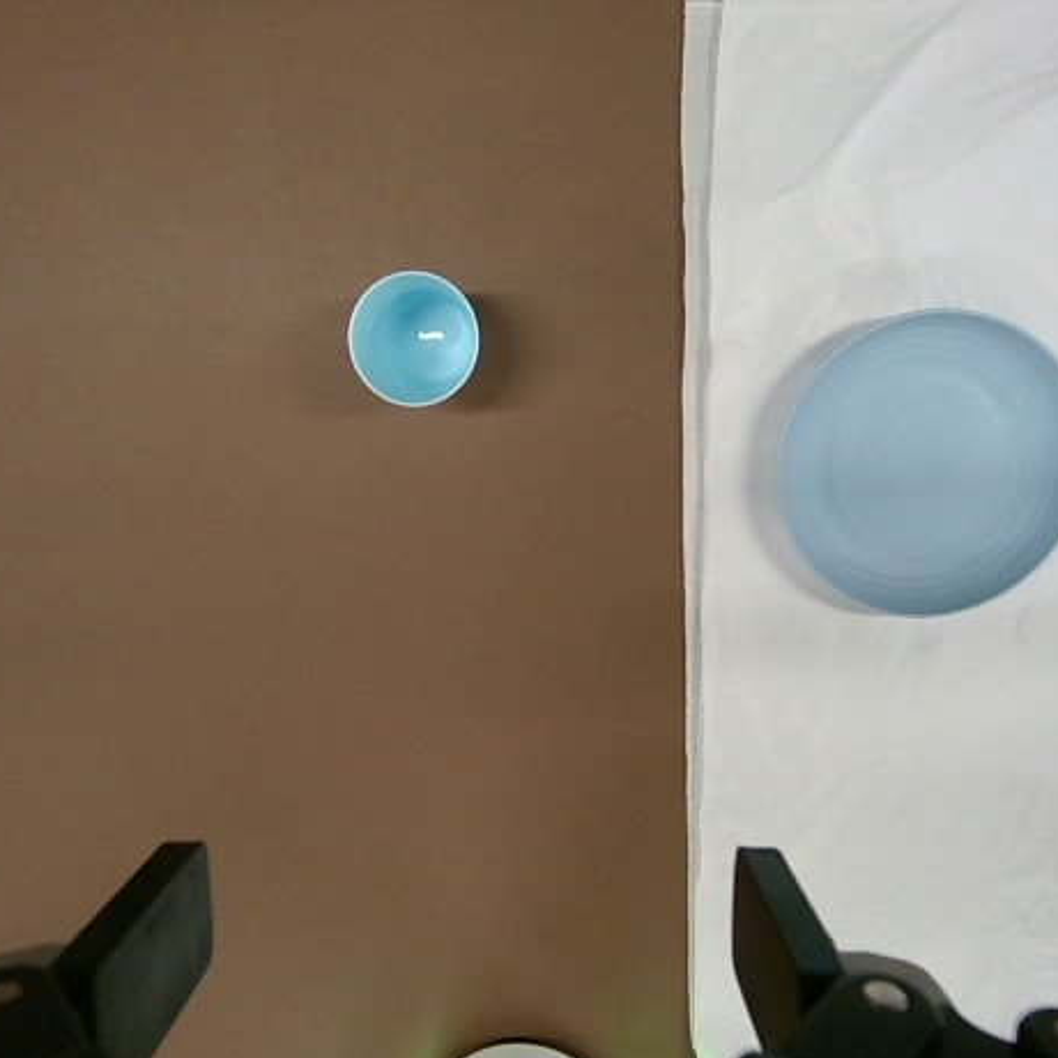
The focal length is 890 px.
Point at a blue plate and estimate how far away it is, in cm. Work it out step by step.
Location: (937, 435)
Edges: (819, 573), (1042, 351)
Size in the image = √((1042 - 819)² + (573 - 351)²) = 315 px
Physical size ≈ 20.0 cm
Distance from the camera = focal length × physical size / size in the image = 890 × 20.0 / 315 = 56.5 cm
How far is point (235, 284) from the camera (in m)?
0.59
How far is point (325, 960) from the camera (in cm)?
69.0
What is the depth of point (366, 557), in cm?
62.4
